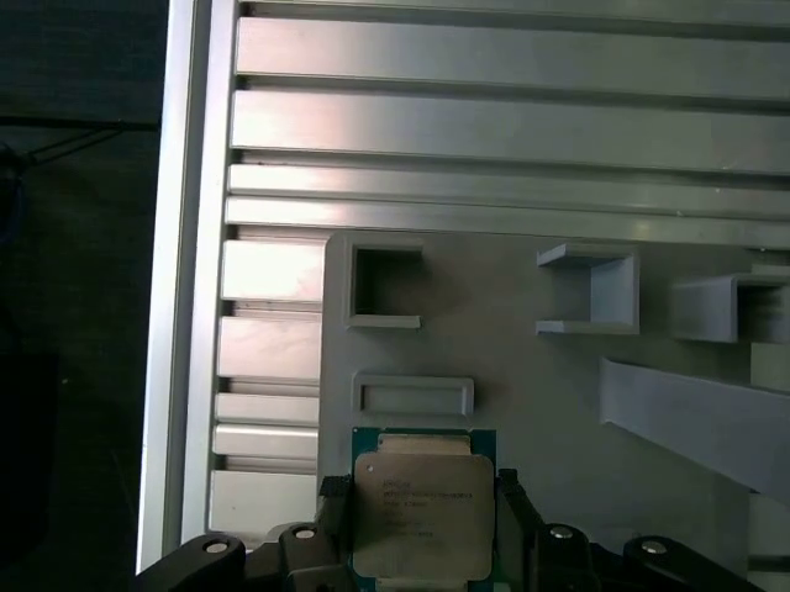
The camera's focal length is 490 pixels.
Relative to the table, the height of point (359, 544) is eleven centimetres.
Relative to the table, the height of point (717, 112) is zero centimetres.
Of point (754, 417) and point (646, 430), point (754, 417) is higher.
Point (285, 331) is zero centimetres above the table.
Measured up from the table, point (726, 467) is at ten centimetres.
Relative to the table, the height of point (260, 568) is fifteen centimetres.
